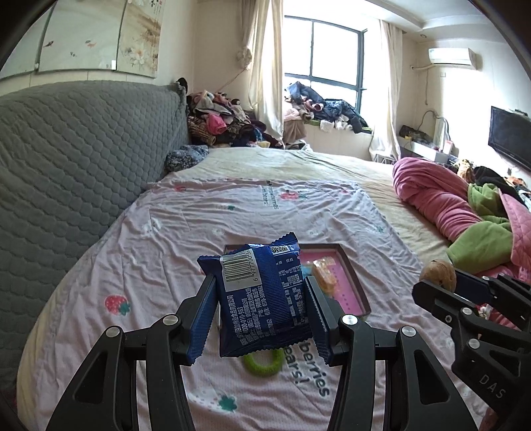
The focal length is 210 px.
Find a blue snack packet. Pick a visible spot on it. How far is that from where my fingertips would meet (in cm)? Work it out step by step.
Where the fingertips would meet: at (262, 280), depth: about 13.1 cm
Blue snack packet: at (259, 278), depth: about 11.8 cm
Forward = object depth - fingertip depth = 11.8 - 13.1 = -1.3 cm
Right of the fingertips: about -0.2 cm
Down from the fingertips: about -0.4 cm
Total distance = sqrt(forward^2 + right^2 + down^2) = sqrt((-1.3)^2 + (-0.2)^2 + (-0.4)^2) = 1.4 cm
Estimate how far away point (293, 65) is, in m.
2.543
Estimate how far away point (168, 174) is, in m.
1.153
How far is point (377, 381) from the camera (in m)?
0.238
